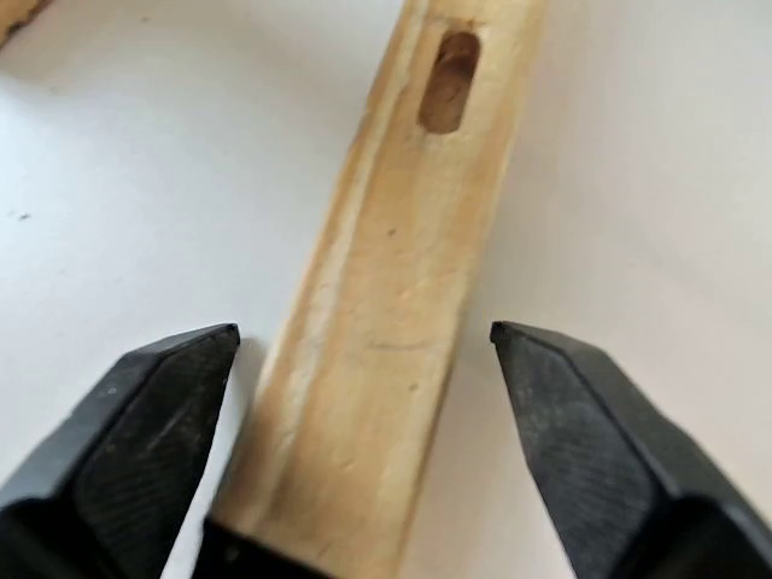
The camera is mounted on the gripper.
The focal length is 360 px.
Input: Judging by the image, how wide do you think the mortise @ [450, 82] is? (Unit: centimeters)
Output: Best guess: 1.1 centimeters.
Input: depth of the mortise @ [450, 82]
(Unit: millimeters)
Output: Approximately 97 millimeters.
